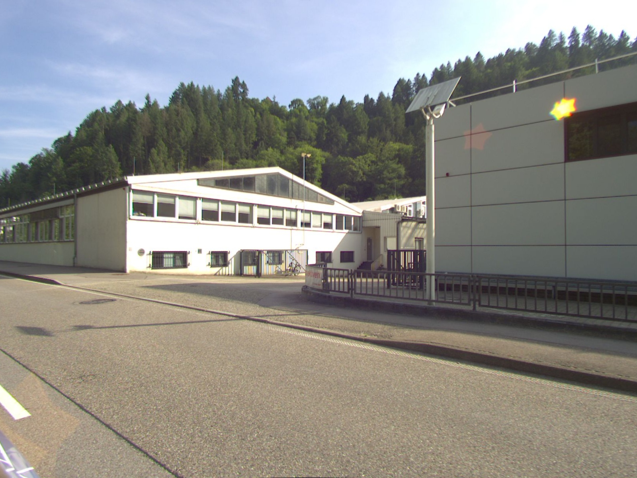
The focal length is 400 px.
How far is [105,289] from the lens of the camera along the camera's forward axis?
41.1ft

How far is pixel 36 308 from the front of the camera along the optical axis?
9.06m

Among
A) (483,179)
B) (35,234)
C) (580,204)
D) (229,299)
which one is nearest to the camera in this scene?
(229,299)

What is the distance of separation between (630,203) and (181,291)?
13.6 metres

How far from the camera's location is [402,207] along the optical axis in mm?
38131

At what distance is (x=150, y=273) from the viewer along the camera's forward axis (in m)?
19.3

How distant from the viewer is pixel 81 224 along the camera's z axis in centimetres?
2192

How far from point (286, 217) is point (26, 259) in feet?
65.1

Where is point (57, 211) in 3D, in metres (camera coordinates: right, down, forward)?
(-16.37, -1.69, 24.47)

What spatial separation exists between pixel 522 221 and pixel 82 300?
13982mm

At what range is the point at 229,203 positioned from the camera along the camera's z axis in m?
23.0

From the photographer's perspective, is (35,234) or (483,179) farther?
(35,234)

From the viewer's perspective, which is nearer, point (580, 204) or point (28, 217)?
point (580, 204)

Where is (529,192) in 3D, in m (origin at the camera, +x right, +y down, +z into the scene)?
(7.22, -1.54, 13.83)

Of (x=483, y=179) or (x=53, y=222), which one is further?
(x=53, y=222)

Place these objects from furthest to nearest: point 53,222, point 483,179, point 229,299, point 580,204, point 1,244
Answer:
point 1,244
point 53,222
point 483,179
point 580,204
point 229,299

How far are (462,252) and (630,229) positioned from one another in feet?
16.5

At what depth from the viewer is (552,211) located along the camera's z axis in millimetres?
13382

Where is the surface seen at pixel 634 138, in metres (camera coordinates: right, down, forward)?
(9.39, -2.91, 12.09)

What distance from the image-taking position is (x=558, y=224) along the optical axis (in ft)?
43.5

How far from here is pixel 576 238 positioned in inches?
509

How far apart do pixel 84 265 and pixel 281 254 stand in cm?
1145

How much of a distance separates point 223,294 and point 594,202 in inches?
459
